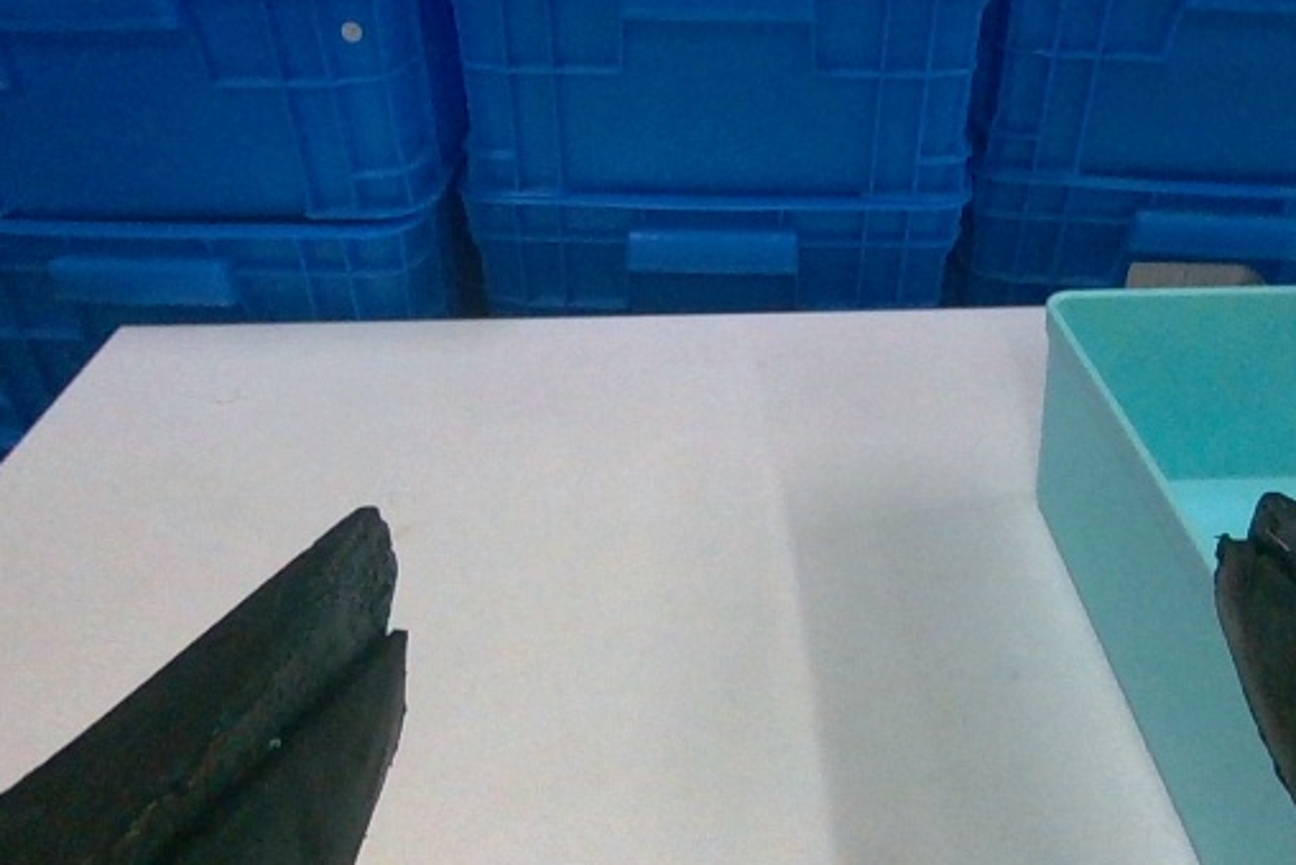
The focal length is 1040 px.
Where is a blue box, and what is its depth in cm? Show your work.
Pixel: (761, 57)
Endpoints: (457, 11), (983, 11)
Span in the image = 983 - 457 = 526 px
True span ≈ 29.0 cm
Depth = focal length × true span / span in the image = 1040 × 29.0 / 526 = 57.3 cm
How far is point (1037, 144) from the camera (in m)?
0.652
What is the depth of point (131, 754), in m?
0.068
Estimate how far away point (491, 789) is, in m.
0.347
